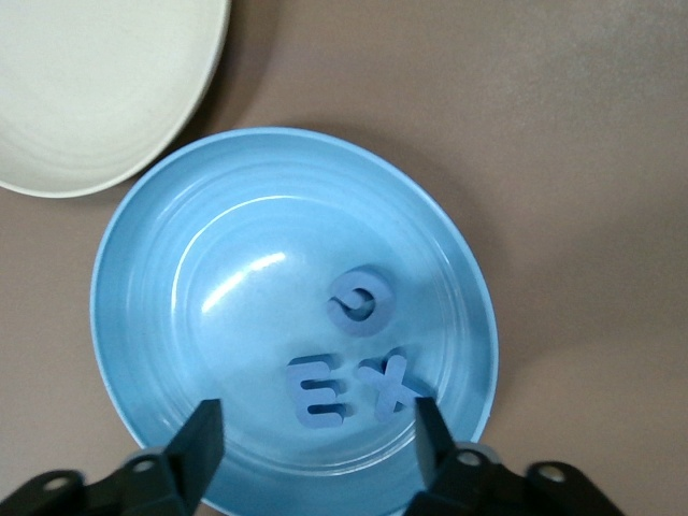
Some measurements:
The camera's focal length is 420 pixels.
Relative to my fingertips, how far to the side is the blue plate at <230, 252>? 4.7 centimetres to the left
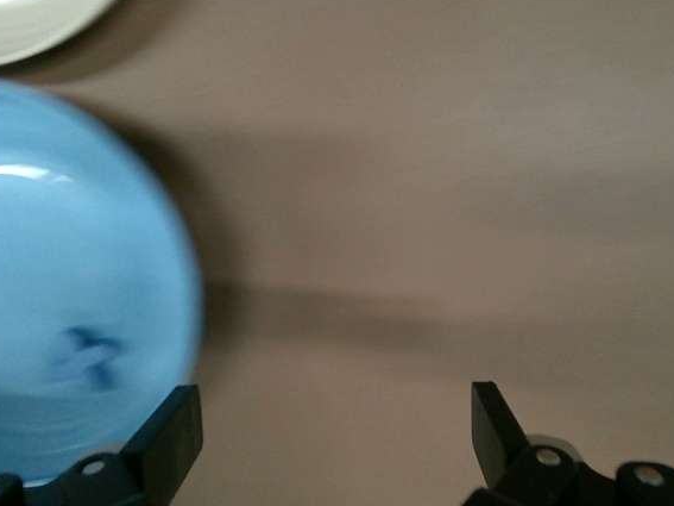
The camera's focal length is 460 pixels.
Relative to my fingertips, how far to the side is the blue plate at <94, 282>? 12.6 centimetres to the left
